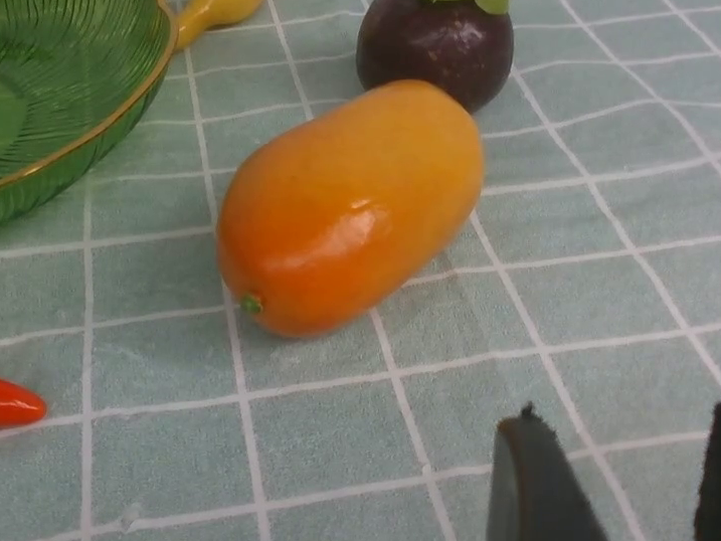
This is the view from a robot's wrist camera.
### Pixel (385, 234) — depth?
Roughly 28.9 cm.

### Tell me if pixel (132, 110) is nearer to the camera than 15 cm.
nope

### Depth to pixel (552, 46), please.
Estimated at 45.3 cm.

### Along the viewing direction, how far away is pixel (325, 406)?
The depth is 28.7 cm.

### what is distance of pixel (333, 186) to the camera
Roughly 28.7 cm from the viewpoint.

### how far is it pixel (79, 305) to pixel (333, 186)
Somewhere around 10.2 cm.

